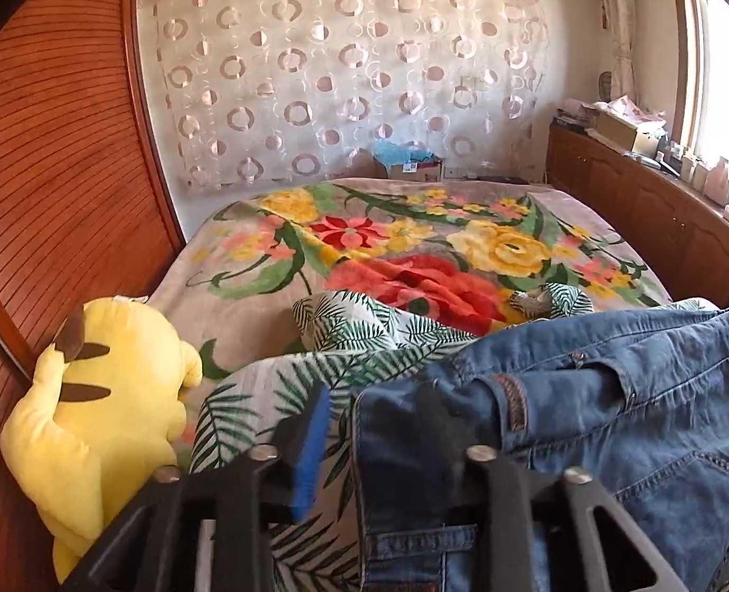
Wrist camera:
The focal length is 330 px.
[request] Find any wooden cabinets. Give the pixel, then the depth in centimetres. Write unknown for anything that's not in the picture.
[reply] (645,211), 107.8 cm
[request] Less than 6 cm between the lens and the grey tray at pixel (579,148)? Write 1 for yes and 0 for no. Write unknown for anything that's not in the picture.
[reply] unknown
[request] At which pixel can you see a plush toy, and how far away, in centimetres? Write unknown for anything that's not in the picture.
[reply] (101,401), 28.7 cm
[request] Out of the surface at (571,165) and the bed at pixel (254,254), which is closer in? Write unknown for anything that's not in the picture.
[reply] The bed at pixel (254,254)
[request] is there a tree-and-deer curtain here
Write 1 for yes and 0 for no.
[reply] 0
